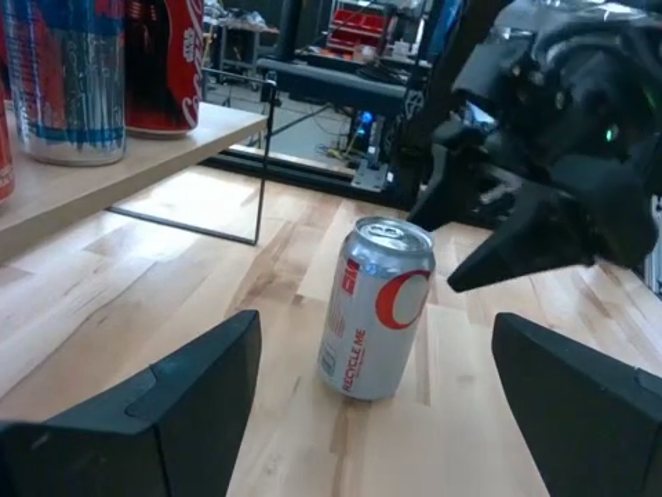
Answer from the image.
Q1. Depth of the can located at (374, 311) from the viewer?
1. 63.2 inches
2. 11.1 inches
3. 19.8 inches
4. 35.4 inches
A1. 2.

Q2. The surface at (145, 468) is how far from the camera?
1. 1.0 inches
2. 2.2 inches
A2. 2.

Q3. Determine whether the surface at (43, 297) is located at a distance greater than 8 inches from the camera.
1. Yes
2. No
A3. 1.

